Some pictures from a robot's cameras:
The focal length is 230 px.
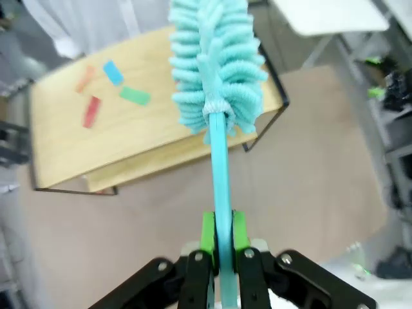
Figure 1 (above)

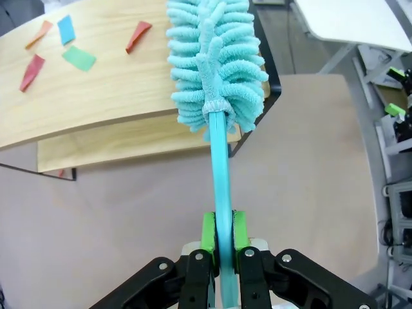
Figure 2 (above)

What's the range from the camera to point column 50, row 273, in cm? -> ~48.0 cm
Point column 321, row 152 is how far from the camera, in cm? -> ~57.3 cm
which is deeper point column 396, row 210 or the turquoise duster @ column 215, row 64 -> Point column 396, row 210
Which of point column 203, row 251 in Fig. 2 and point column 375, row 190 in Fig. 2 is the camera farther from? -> Point column 375, row 190 in Fig. 2
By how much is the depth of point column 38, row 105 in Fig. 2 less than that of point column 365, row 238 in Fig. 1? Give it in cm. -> 41.1 cm
